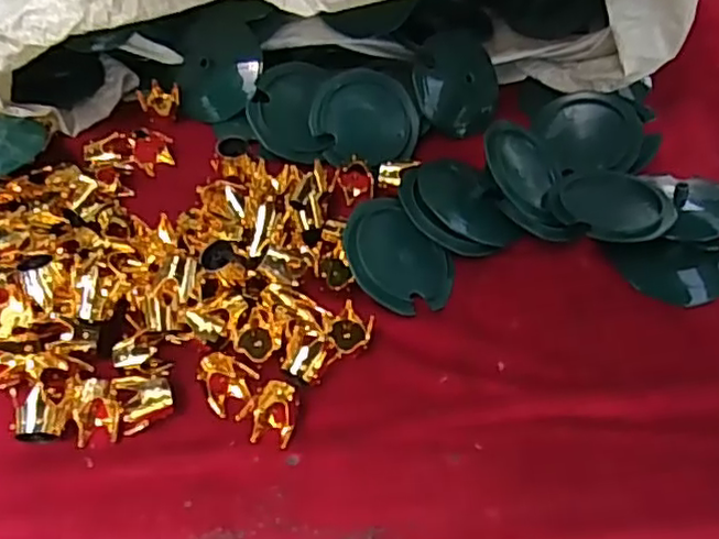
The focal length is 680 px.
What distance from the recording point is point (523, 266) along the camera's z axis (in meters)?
0.42

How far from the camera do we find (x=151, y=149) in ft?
1.51

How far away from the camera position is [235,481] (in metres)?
0.34

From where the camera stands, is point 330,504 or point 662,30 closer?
point 330,504

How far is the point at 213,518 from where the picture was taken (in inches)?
12.83

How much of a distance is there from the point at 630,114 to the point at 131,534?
15.70 inches

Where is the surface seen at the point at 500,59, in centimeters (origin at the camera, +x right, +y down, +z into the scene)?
(10.8, -16.0, 51.9)

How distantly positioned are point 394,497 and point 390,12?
1.149 ft

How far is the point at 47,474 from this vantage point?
0.34 metres

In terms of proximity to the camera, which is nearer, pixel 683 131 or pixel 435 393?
pixel 435 393

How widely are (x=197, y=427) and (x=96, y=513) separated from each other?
6.1cm

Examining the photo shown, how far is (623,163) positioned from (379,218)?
0.606 feet

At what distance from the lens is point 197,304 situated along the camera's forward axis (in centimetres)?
37.1

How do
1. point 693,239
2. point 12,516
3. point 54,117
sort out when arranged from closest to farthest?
point 12,516 → point 693,239 → point 54,117

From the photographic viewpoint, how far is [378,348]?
0.38 meters

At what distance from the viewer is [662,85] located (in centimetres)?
54.6

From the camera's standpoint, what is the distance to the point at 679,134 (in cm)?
51.7

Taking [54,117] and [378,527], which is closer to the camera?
[378,527]

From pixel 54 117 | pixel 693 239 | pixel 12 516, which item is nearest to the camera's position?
pixel 12 516

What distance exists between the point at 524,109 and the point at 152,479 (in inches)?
14.80

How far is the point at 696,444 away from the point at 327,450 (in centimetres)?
19.4

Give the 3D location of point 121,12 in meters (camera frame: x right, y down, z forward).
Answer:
(-0.145, -0.157, 0.414)

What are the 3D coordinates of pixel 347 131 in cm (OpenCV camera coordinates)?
(-0.8, -9.7, 47.5)
